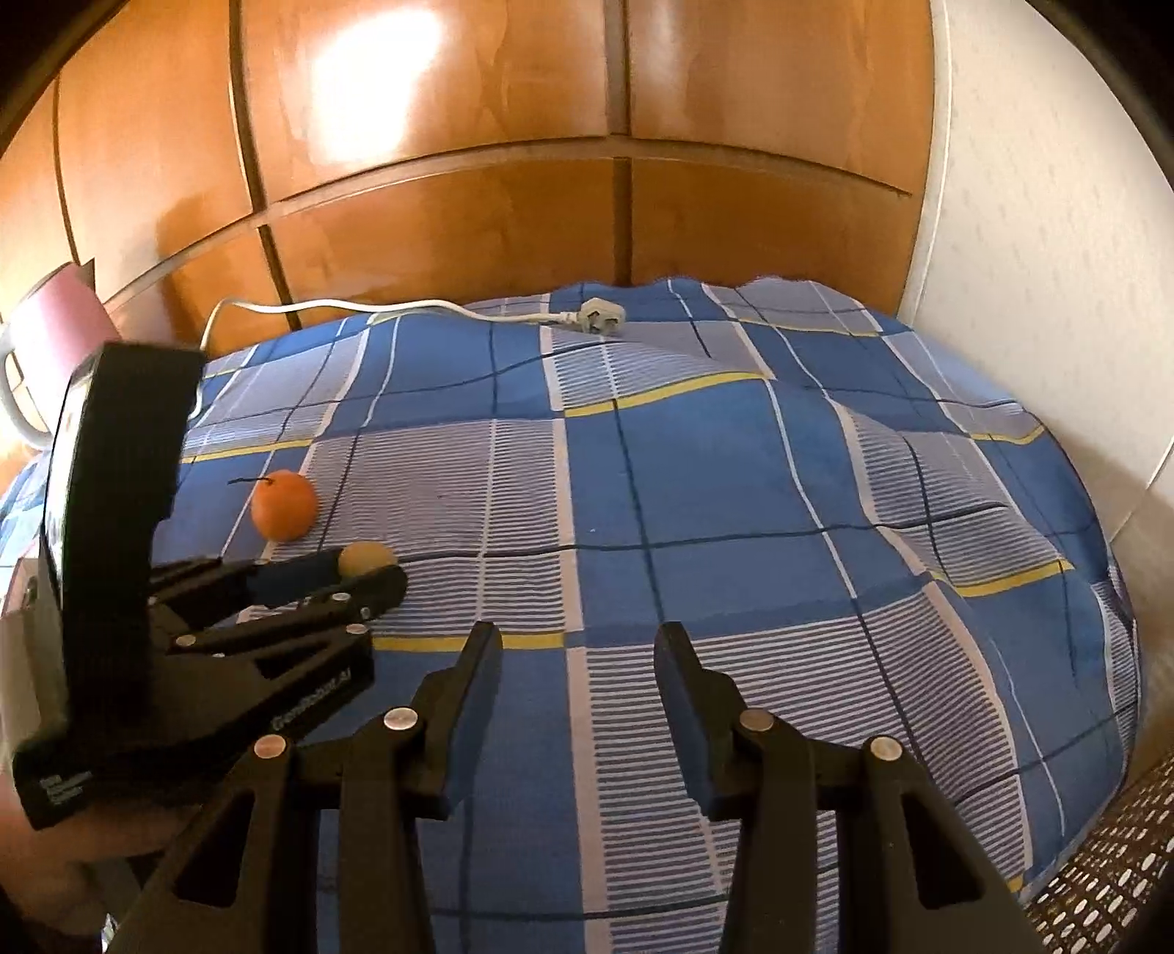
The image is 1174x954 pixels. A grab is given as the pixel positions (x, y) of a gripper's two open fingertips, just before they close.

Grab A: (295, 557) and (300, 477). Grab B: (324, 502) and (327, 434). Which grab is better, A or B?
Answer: A

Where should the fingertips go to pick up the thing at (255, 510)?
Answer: [[243, 568], [336, 469]]

